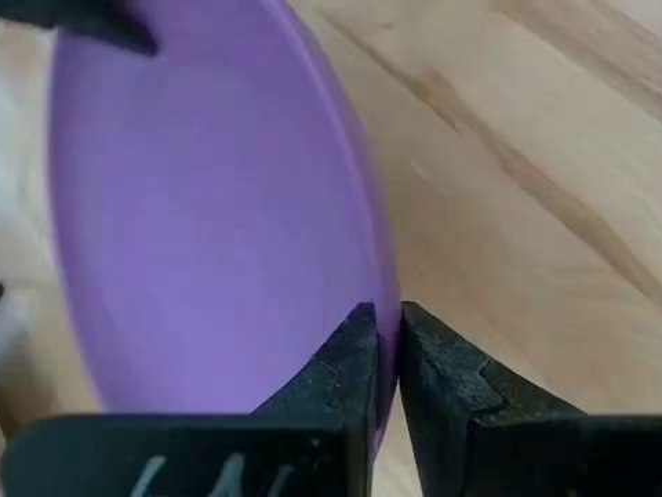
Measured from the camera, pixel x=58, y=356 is 0.294 m away.
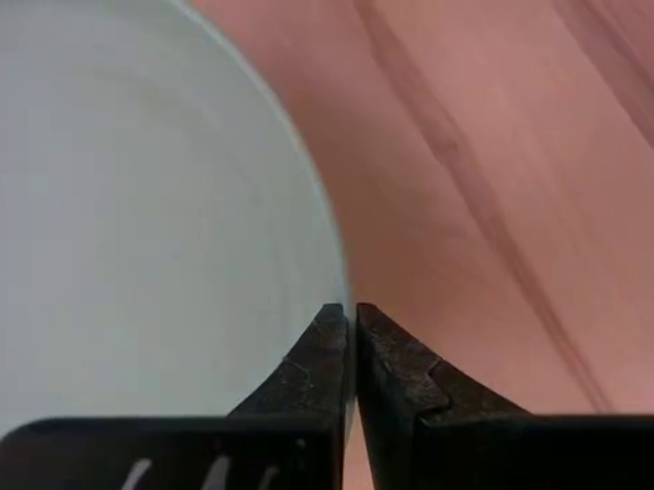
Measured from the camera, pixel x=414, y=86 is 0.140 m away.
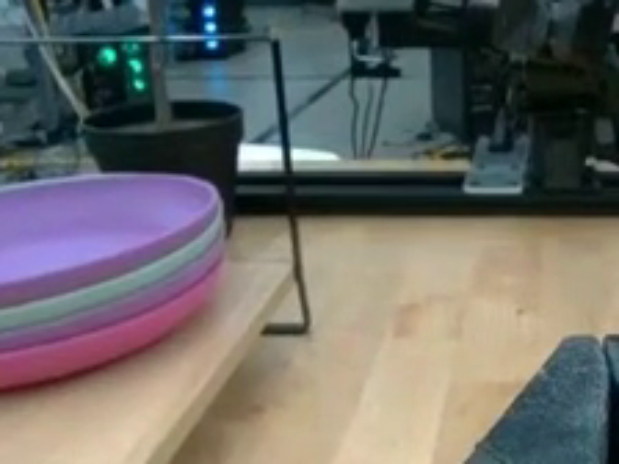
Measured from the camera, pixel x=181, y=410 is 0.404 m away.
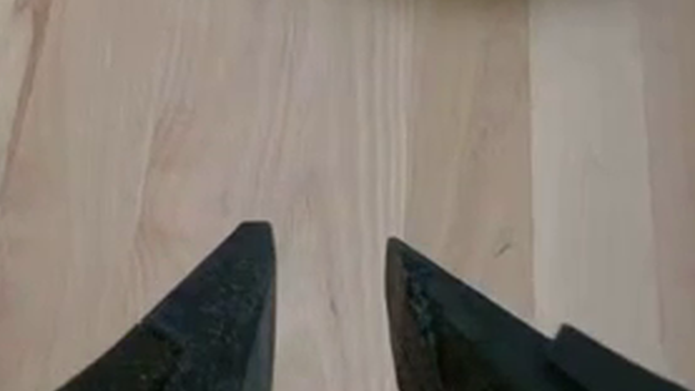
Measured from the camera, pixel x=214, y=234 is 0.279 m away.
